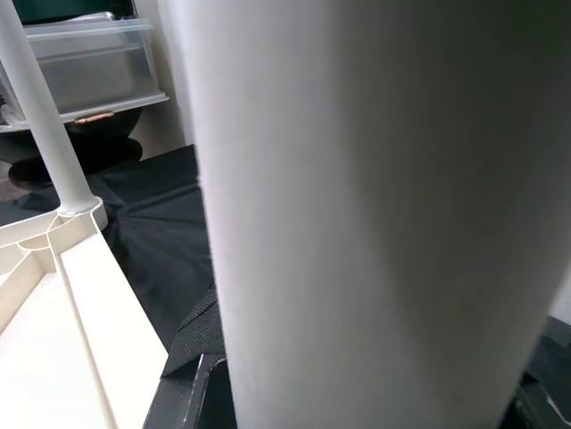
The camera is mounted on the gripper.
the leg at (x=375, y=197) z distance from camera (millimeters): 43
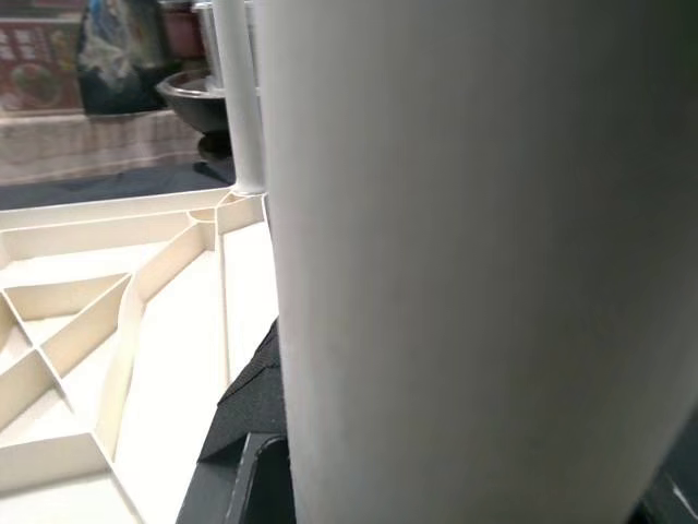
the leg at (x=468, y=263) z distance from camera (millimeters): 43
